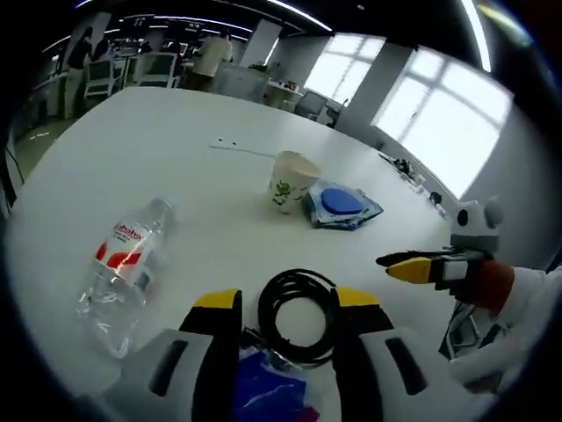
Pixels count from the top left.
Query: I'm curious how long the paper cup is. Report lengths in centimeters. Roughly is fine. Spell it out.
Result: Nine centimetres.
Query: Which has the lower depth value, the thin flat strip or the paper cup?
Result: The paper cup.
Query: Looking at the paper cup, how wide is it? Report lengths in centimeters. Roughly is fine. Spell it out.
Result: Six centimetres.
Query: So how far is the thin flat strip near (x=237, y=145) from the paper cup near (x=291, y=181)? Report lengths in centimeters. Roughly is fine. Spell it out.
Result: Twenty-three centimetres.
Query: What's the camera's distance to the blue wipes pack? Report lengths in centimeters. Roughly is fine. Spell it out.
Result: Thirty-six centimetres.
